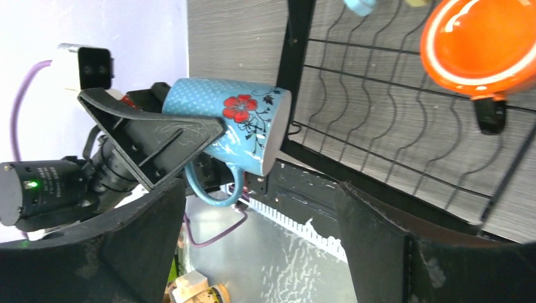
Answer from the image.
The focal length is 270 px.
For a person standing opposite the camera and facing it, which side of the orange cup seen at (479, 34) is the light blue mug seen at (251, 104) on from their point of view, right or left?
Right

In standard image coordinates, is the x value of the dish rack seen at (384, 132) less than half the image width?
No

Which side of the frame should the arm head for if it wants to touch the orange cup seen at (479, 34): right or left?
Right

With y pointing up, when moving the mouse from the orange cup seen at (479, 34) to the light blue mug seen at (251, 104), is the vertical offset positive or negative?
Negative

